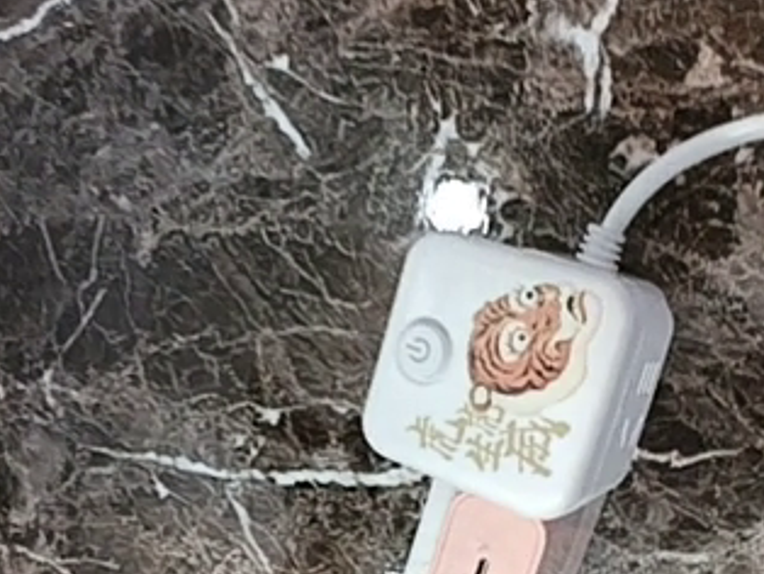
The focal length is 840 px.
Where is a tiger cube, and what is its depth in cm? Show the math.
Pixel: (519, 366)
Opposite edges: (476, 495), (552, 256)
Apparent span = sqrt((552 - 476)^2 + (495 - 256)^2) = 251 px
Actual span ≈ 5.6 cm
Distance from the camera = focal length * actual span / apparent span = 840 * 5.6 / 251 = 18.7 cm
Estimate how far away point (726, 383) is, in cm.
24.2
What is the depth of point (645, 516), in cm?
25.7
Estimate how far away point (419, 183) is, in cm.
28.7
